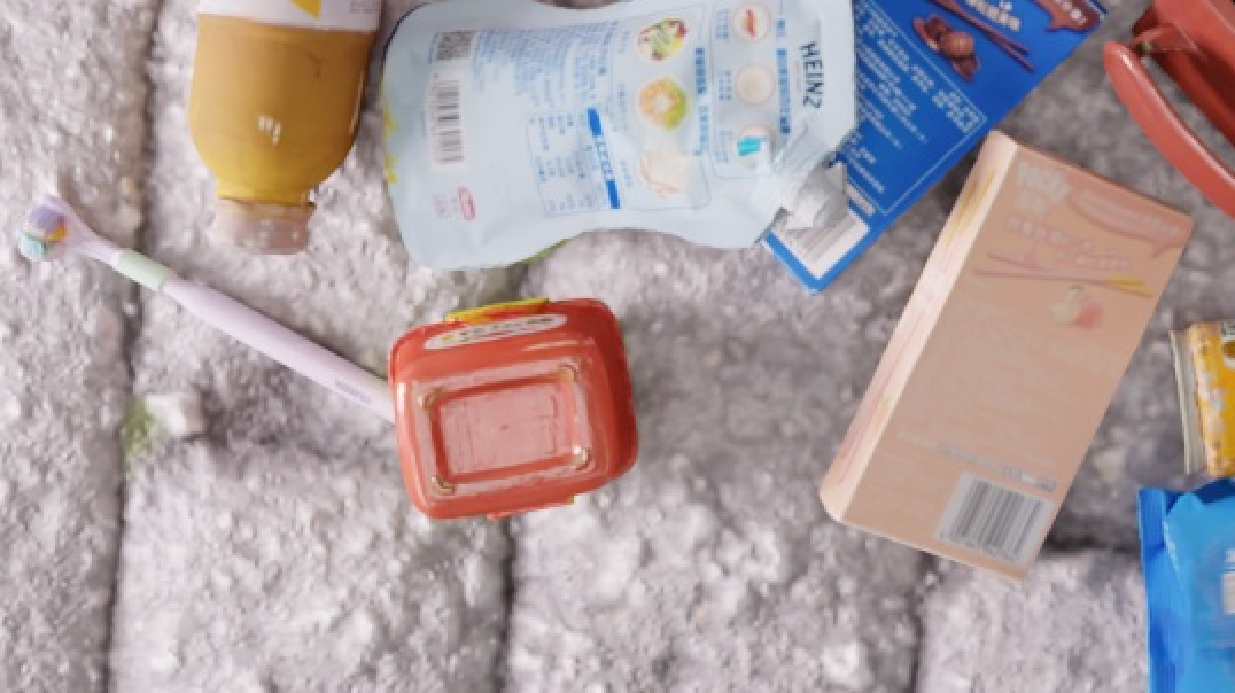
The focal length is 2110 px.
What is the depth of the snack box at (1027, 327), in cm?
79.6
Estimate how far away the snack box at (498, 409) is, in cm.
79.5
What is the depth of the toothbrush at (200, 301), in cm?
84.0
